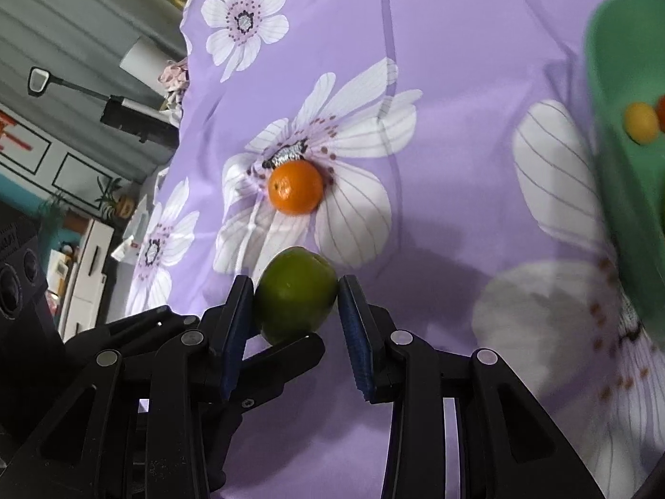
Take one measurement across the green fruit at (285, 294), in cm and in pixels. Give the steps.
Real size ≈ 3.1 cm
Opposite edges: (259, 283), (328, 314)
Size in pixels = √((328 − 259)² + (314 − 283)²) = 76 px
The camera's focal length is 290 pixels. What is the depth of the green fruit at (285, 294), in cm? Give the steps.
Depth = focal length × real size ÷ size in pixels = 290 × 3.1 ÷ 76 = 11.8 cm
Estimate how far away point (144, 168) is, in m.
2.12
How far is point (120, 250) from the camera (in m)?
0.88
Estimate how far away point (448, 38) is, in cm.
21.5
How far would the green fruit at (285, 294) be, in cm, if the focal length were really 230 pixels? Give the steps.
Depth = focal length × real size ÷ size in pixels = 230 × 3.1 ÷ 76 = 9.4 cm
